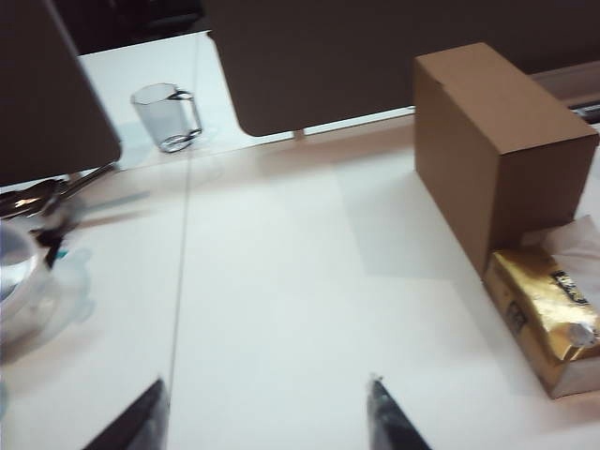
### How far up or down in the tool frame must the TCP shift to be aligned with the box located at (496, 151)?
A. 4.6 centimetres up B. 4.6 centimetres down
B

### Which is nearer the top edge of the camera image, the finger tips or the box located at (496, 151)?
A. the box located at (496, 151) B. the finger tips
A

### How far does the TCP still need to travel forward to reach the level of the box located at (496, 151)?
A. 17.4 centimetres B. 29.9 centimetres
B

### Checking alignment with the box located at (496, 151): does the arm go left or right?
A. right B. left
A

